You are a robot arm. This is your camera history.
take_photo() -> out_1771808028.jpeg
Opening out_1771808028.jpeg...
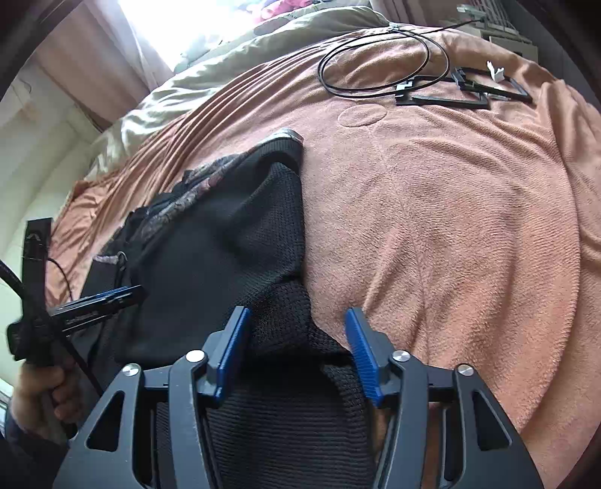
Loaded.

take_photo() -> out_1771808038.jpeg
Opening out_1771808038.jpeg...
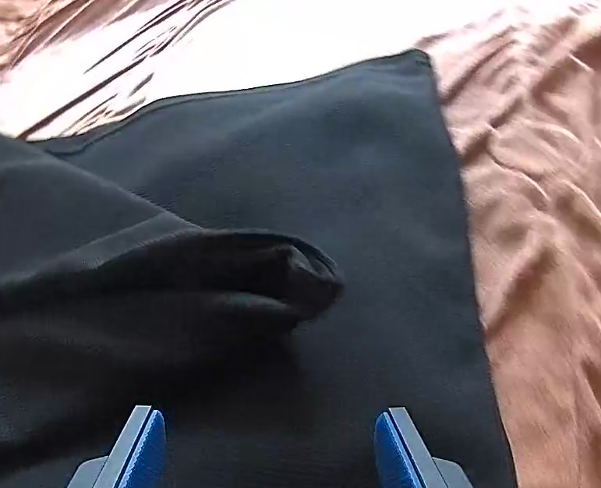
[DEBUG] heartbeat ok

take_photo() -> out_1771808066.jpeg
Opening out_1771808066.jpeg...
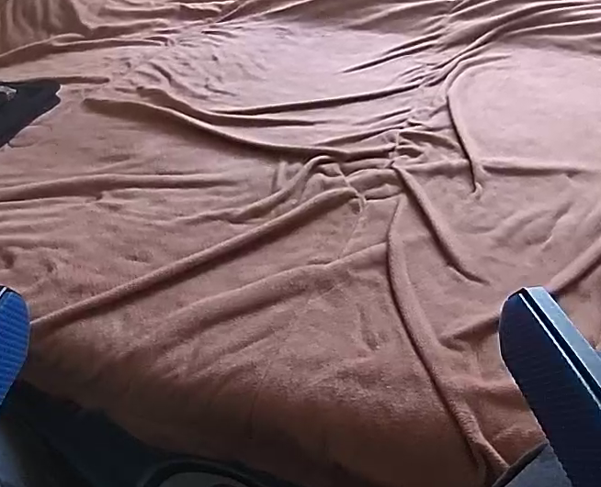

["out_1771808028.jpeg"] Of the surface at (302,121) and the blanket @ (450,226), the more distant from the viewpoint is the surface at (302,121).
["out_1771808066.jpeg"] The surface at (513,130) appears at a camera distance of 57.6 cm.
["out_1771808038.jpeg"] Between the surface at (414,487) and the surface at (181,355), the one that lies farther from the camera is the surface at (181,355).
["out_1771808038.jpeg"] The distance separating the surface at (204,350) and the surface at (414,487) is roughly 12.5 cm.
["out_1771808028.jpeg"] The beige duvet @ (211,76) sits 63.0 cm from the camera.
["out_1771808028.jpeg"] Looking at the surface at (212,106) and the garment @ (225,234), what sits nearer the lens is the garment @ (225,234).
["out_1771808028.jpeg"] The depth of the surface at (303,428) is 9.0 cm.
